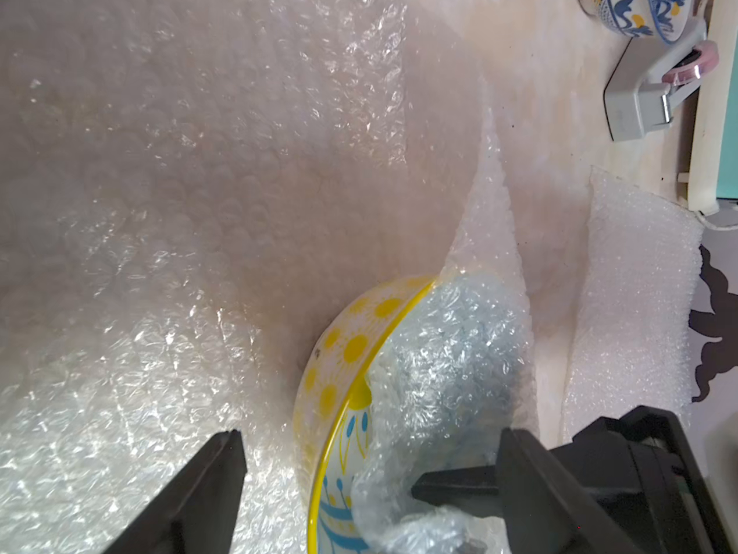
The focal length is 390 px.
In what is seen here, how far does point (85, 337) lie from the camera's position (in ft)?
0.392

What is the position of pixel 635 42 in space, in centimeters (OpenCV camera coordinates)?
(23.9, -19.7, 33.5)

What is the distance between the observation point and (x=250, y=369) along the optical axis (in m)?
0.155

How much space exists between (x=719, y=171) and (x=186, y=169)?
588mm

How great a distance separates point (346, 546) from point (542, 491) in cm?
9.3

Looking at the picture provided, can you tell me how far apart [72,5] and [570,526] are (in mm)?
164

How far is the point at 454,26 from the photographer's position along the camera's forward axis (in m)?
0.197

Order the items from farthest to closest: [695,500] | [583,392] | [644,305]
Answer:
[644,305]
[583,392]
[695,500]

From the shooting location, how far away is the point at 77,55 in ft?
0.345

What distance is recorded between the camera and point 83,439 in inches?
4.87

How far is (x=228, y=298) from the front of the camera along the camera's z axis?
0.475 ft

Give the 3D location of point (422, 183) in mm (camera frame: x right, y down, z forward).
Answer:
(28, -46, 199)

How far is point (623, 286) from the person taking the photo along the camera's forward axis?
40.0cm

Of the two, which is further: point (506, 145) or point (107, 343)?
point (506, 145)

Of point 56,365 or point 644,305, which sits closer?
point 56,365

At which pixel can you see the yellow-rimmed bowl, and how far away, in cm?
(348, 347), 13.3 cm

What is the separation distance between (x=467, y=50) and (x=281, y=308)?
16.3 centimetres

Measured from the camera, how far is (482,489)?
153 millimetres
